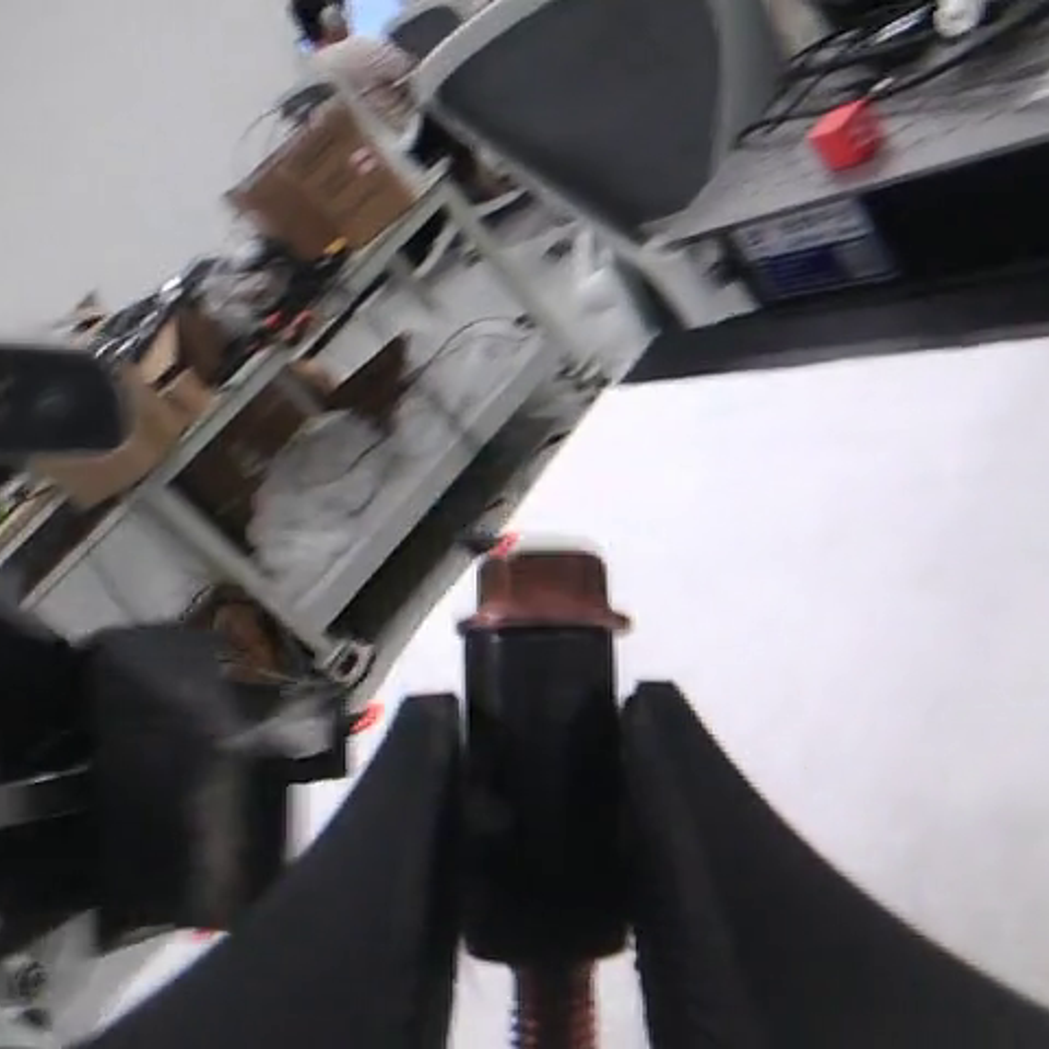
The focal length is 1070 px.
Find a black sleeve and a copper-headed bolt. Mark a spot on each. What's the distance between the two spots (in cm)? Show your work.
Black sleeve: at (540, 811), depth ≈ 10.8 cm
Copper-headed bolt: at (545, 593), depth ≈ 11.5 cm
Offset in the image plane ≈ 2.1 cm
Depth offset = 11.5 - 10.8 = 0.7 cm
Distance = √(offset in the image plane² + depth offset²) = √(2.1² + 0.7²) = 2.2 cm
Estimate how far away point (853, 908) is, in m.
0.080
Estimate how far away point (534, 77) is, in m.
1.121
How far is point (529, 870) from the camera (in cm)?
10.7
